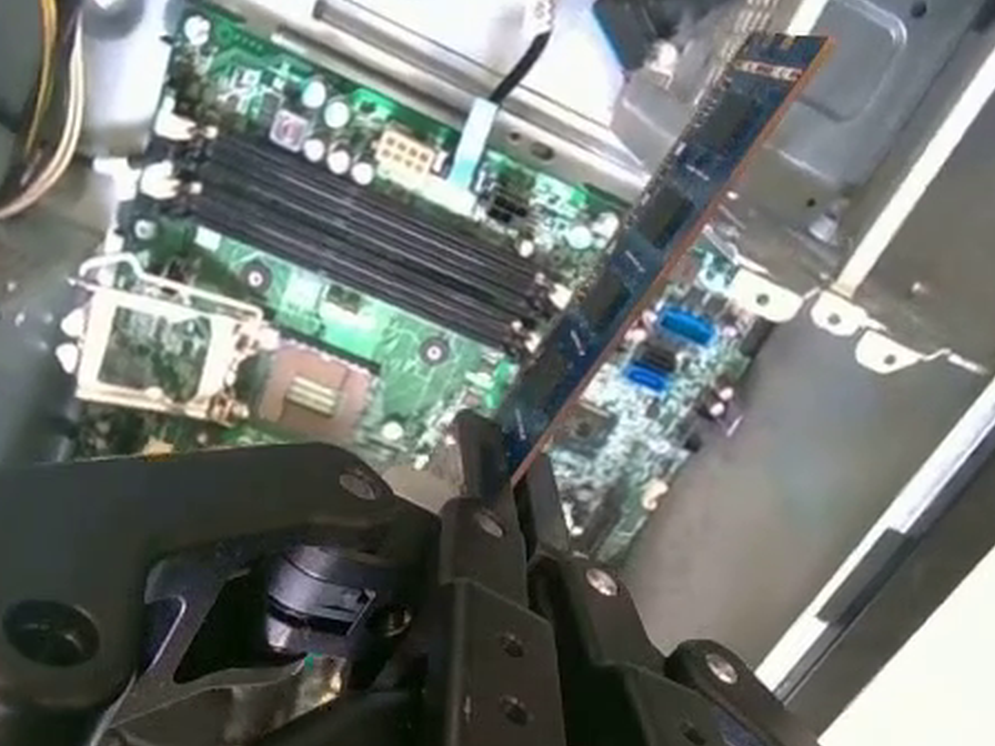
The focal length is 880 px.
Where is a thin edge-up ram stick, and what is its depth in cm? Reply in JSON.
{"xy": [771, 65], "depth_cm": 12.9}
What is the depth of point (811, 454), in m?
0.301
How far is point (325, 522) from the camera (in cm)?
10.1
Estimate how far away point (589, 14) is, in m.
0.307
